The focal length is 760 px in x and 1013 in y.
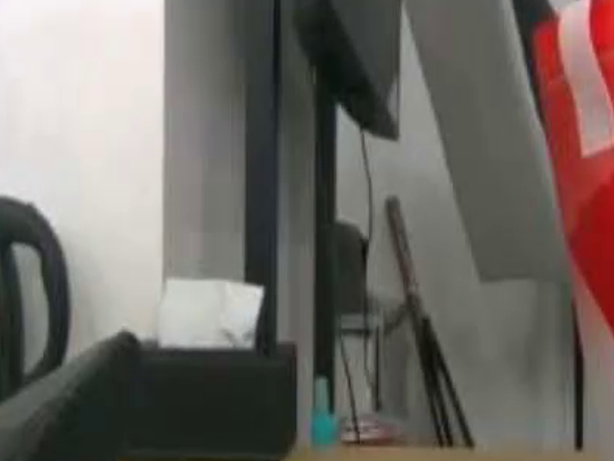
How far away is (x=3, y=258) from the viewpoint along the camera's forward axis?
3.121ft

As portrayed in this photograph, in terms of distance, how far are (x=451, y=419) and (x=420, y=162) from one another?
2.917 feet

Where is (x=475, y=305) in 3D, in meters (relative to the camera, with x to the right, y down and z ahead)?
(0.779, 0.260, 3.440)

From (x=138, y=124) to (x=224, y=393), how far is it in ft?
0.981

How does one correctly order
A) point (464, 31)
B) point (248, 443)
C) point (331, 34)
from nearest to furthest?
1. point (248, 443)
2. point (331, 34)
3. point (464, 31)

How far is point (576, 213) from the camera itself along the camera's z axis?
1.381ft

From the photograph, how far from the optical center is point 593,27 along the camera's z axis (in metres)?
0.387

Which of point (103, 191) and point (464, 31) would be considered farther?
point (464, 31)

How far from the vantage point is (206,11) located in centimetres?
113.0

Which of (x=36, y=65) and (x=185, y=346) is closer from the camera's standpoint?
(x=185, y=346)

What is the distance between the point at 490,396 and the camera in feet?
11.217

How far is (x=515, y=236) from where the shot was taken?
202.5 centimetres

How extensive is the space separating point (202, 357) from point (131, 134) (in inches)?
10.27

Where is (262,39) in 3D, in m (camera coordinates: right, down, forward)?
(-0.059, -0.200, 1.095)

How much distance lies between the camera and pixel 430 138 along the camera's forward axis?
11.341 ft

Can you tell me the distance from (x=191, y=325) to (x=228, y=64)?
398mm

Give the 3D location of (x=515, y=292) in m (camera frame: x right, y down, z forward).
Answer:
(0.954, 0.215, 3.388)

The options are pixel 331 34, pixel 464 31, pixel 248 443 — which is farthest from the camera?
pixel 464 31

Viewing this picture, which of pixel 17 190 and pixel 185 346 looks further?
pixel 17 190

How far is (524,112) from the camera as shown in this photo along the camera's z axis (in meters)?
1.778

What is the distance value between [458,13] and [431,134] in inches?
61.81

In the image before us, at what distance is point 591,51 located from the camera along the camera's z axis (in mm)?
391

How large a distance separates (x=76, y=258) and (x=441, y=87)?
4.280 ft
